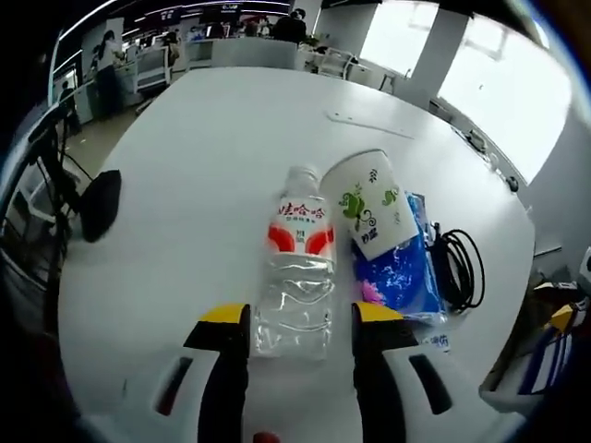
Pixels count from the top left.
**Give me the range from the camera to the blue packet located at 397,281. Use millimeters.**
152

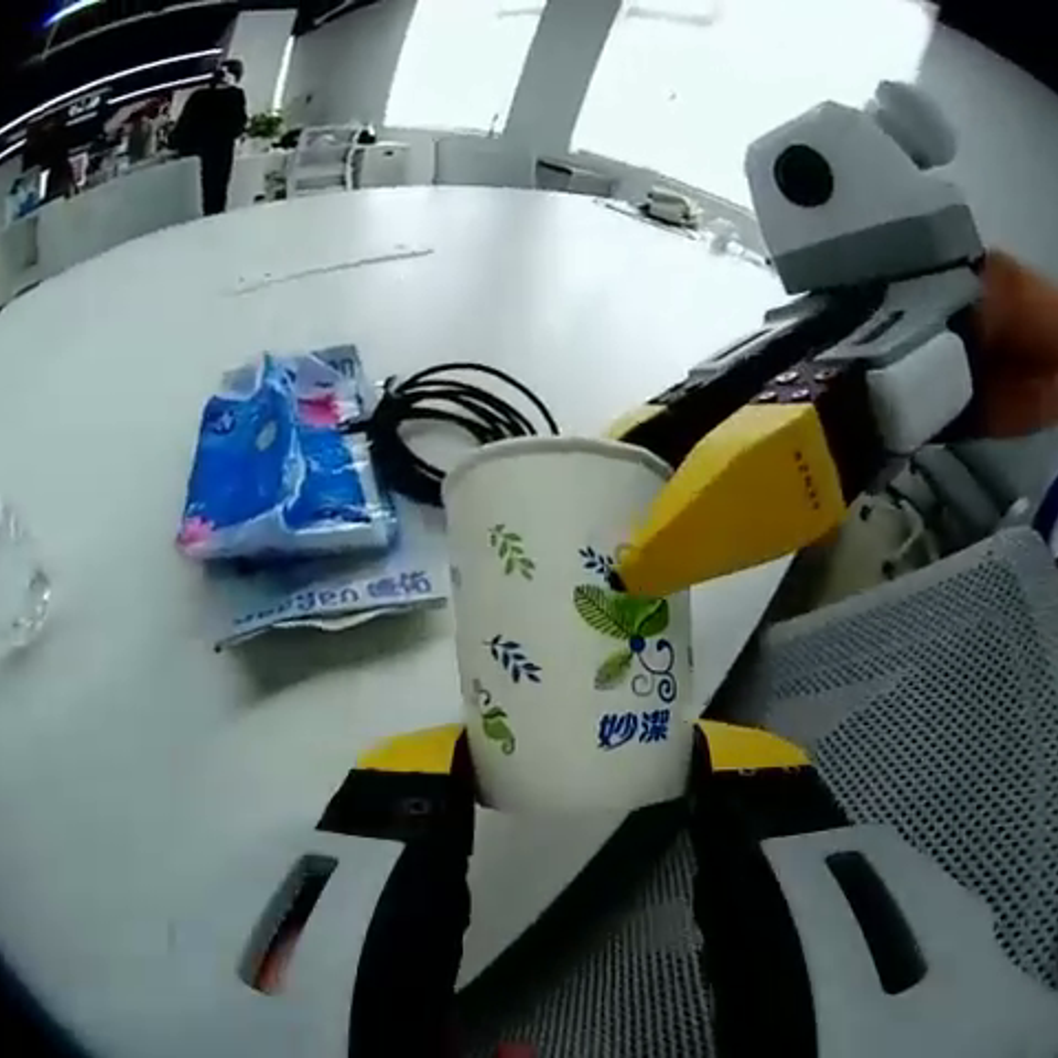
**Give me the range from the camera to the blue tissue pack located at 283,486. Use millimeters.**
171

